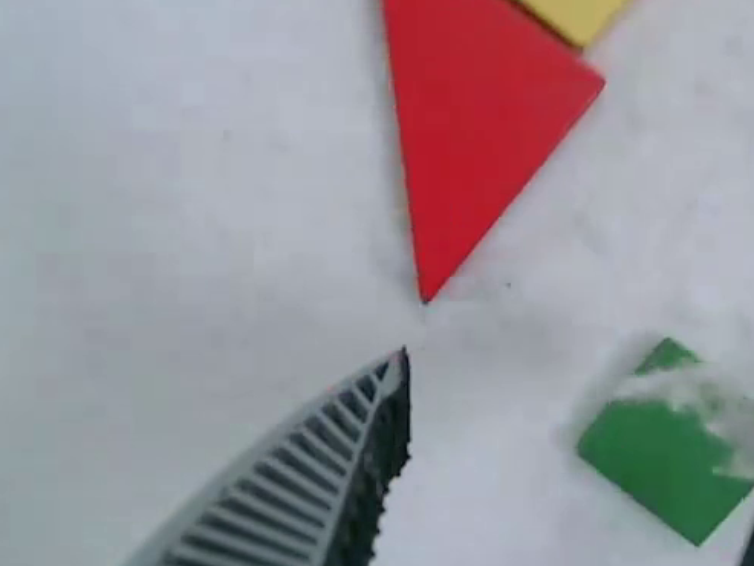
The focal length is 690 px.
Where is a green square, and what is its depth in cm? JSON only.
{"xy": [667, 459], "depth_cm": 15.3}
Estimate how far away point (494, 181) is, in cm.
15.5
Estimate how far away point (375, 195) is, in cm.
17.0
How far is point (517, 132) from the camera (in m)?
0.153
